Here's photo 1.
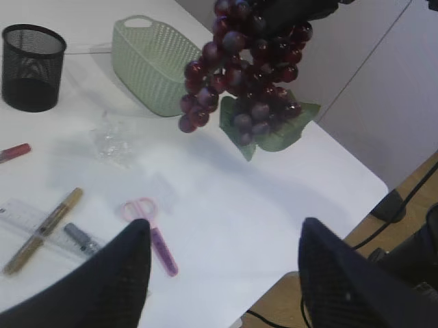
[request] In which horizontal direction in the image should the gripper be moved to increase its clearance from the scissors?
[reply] right
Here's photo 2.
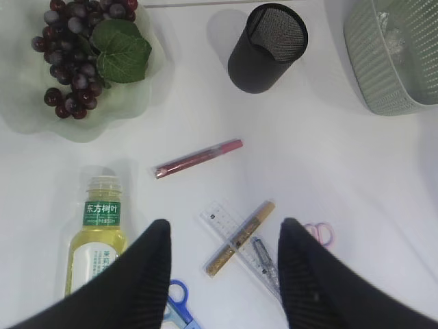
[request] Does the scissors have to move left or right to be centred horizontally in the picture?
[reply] left
